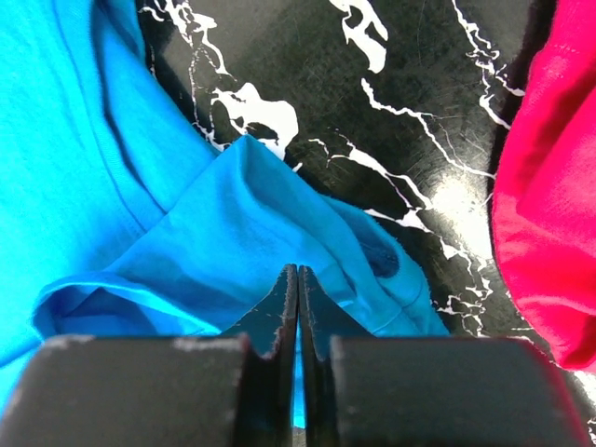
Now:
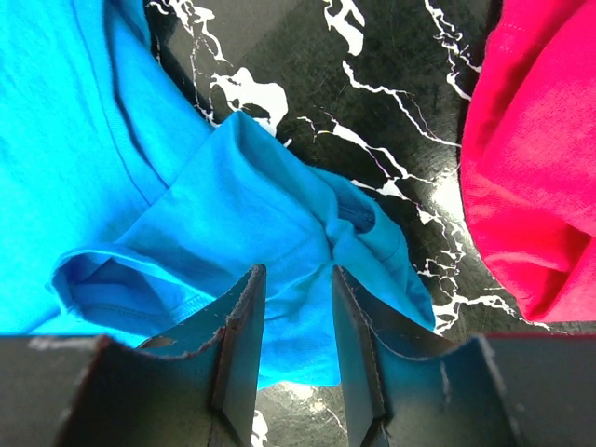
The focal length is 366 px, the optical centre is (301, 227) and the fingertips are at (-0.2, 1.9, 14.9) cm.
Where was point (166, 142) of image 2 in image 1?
[162, 166]
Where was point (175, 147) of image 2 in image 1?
[173, 171]
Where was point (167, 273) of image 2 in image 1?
[165, 303]
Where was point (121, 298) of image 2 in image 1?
[112, 329]
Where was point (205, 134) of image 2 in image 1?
[206, 158]
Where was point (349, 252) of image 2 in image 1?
[369, 294]
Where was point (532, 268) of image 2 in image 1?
[569, 313]
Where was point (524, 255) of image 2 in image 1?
[562, 300]
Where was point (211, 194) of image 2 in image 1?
[214, 224]
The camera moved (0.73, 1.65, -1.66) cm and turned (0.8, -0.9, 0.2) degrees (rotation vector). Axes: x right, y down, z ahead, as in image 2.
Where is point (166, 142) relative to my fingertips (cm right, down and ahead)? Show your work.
In image 1: (162, 166)
Lens distortion: small
With the camera's turn undone = (162, 166) rotated by (-0.8, 0.9, -0.2) degrees = (169, 172)
Parallax in y = 172 - 142 = 30 px
Pixels from centre = 172 - 227 = -55 px
Depth = (focal length × move down - pixels from centre × move ahead) / parallax = (366 × 1.65 - (-55) × (-1.66)) / 30 = (603.9 - 91.3) / 30 = 512.6 / 30 = 17.1 cm
Right of the camera = (x - centre x) × depth / focal length = (166 - 301) × 17.1 / 366 = -6.3 cm
Down from the camera = (y - centre y) × depth / focal length = (142 - 227) × 17.1 / 366 = -4.0 cm
Offset = (right, down, depth) - fingertips = (-6.3, -4.0, 17.1) - (-0.2, 1.9, 14.9) = (-6.1, -5.9, 2.2) cm
Between the fingers? no
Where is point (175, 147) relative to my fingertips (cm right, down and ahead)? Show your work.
In image 1: (173, 171)
Lens distortion: small
With the camera's turn undone = (173, 171) rotated by (-0.8, 0.9, -0.2) degrees = (179, 177)
Parallax in y = 177 - 147 = 30 px
Pixels from centre = 177 - 227 = -50 px
Depth = (focal length × move down - pixels from centre × move ahead) / parallax = (366 × 1.65 - (-50) × (-1.66)) / 30 = (603.9 - 83) / 30 = 520.9 / 30 = 17.4 cm
Right of the camera = (x - centre x) × depth / focal length = (175 - 301) × 17.4 / 366 = -6.0 cm
Down from the camera = (y - centre y) × depth / focal length = (147 - 227) × 17.4 / 366 = -3.8 cm
Offset = (right, down, depth) - fingertips = (-6.0, -3.8, 17.4) - (-0.2, 1.9, 14.9) = (-5.8, -5.7, 2.5) cm
Between the fingers? no
